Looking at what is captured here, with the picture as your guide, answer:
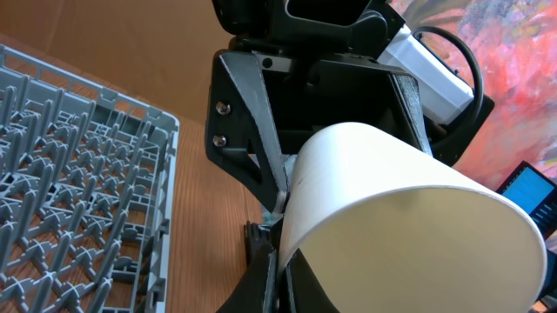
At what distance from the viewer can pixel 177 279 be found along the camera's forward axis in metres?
0.460

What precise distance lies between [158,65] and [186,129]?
0.633 ft

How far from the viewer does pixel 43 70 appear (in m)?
0.531

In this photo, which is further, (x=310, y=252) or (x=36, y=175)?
(x=36, y=175)

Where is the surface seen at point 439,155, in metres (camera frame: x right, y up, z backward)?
(0.218, 0.003, -0.385)

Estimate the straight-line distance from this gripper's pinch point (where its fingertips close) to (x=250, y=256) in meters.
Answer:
0.510

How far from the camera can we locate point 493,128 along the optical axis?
1186 mm

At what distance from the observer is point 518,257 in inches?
3.41

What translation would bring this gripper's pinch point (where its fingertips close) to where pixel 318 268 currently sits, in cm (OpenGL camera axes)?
(1.8, -1.5, -3.0)

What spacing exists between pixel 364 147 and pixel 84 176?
1.742 ft

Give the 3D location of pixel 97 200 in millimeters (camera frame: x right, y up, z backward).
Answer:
(-297, -70, -459)

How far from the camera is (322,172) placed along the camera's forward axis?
97mm

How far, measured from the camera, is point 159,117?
0.642 metres

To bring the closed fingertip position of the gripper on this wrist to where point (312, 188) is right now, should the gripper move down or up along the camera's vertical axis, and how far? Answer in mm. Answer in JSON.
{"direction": "up", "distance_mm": 24}

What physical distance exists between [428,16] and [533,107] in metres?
0.687

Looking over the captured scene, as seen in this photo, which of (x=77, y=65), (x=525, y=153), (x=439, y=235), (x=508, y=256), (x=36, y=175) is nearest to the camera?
(x=508, y=256)

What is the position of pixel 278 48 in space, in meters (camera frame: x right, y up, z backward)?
(-0.001, 0.066, -0.171)

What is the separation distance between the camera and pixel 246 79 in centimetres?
13.8

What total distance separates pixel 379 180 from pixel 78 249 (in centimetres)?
44.0

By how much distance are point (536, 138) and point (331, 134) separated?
1.615 meters

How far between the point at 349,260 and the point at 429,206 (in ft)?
0.137

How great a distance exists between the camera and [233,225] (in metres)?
0.637

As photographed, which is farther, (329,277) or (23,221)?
(23,221)

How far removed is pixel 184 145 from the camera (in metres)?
0.775

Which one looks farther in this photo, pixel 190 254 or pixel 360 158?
pixel 190 254

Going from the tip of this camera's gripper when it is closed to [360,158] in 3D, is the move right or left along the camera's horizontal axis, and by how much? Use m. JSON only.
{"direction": "right", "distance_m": 0.028}

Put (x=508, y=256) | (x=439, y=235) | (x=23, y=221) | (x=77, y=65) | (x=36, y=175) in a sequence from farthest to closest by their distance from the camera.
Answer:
(x=77, y=65) > (x=36, y=175) > (x=23, y=221) > (x=439, y=235) > (x=508, y=256)
